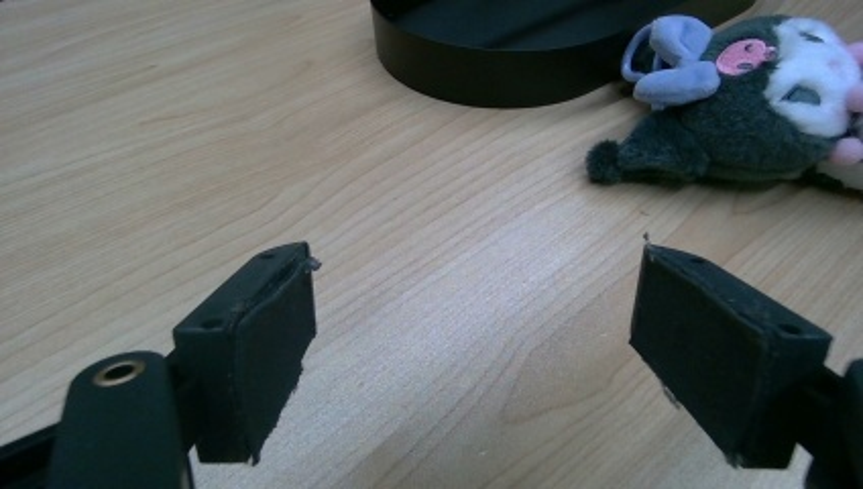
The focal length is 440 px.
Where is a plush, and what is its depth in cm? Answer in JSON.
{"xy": [750, 88], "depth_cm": 15.8}
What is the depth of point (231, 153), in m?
0.210
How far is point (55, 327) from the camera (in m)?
0.152
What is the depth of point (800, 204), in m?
0.177
